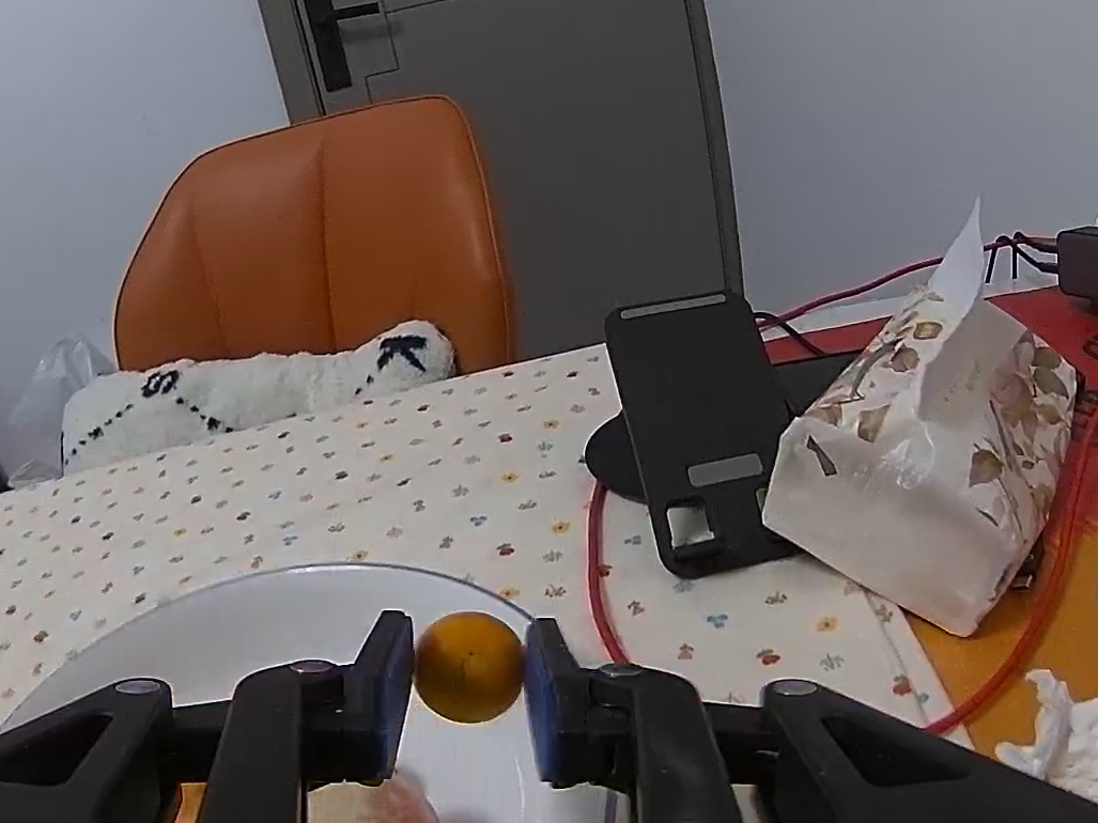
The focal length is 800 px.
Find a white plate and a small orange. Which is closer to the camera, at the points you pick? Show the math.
White plate: pixel (214, 635), depth ≈ 27.4 cm
Small orange: pixel (469, 660), depth ≈ 13.0 cm
Depths: 13.0 < 27.4
Closer to the camera: small orange
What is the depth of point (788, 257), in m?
1.44
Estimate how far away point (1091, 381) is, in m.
0.33
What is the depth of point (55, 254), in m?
1.60
